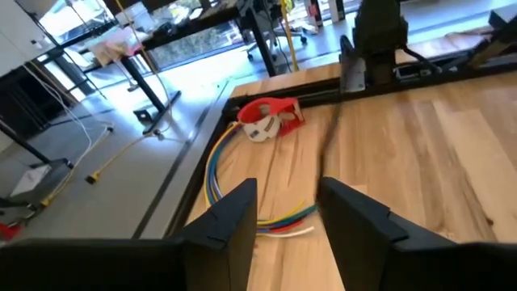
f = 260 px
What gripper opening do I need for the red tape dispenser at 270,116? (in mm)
86 mm, roughly.

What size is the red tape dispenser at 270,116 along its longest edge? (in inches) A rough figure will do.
That's around 5 in.

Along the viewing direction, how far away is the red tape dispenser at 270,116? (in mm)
I'd estimate 530 mm.

